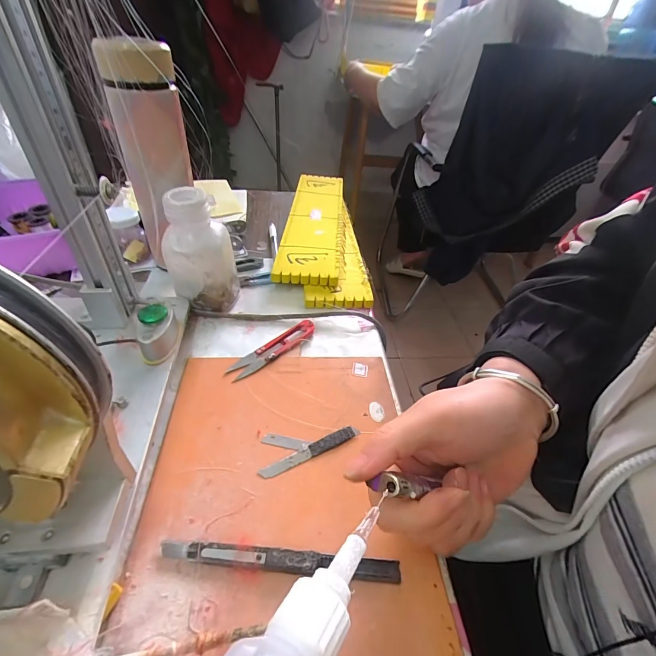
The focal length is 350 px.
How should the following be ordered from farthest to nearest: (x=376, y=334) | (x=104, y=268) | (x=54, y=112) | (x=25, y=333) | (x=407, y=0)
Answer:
(x=407, y=0) > (x=376, y=334) > (x=104, y=268) > (x=54, y=112) > (x=25, y=333)

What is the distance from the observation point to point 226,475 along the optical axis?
25.1cm

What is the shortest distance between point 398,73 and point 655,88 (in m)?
0.630

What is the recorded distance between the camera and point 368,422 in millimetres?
291

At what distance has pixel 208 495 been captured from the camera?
239mm

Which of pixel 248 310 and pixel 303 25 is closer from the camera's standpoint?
pixel 248 310

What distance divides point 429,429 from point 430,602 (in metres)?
0.109

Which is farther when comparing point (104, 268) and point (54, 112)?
point (104, 268)

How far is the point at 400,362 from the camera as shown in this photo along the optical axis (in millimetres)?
1300

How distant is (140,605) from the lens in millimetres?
192

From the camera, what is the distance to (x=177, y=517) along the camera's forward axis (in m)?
0.227

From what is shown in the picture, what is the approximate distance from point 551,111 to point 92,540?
3.868ft

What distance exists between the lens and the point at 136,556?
0.210 m

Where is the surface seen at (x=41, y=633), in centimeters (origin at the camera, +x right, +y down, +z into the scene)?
(-13.5, 14.4, 16.4)

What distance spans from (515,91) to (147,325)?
1.037 m

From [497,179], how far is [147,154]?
0.938m

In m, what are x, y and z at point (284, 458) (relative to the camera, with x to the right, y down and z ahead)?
(-0.033, 0.098, 0.263)

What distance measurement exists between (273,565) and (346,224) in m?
0.455

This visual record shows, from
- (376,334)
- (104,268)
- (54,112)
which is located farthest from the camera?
(376,334)

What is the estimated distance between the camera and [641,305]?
0.214 metres

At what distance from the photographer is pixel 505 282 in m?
1.784

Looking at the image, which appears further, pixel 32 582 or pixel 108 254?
pixel 108 254

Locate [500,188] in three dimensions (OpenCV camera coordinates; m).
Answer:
(0.485, -0.391, 0.982)
